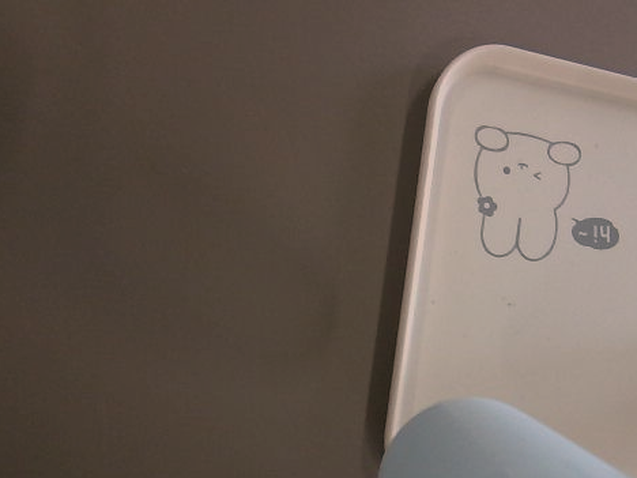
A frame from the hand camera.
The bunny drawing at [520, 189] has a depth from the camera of 12 inches.
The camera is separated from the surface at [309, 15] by 11 inches.
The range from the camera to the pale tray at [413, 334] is 12 inches.
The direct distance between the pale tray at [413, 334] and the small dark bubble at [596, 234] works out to 4 inches.
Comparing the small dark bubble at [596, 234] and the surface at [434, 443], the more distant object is the small dark bubble at [596, 234].
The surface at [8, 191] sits 10 inches from the camera.
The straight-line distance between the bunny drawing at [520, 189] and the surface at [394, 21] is 4 inches.
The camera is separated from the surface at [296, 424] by 11 inches.
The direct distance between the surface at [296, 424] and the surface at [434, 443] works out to 4 inches.
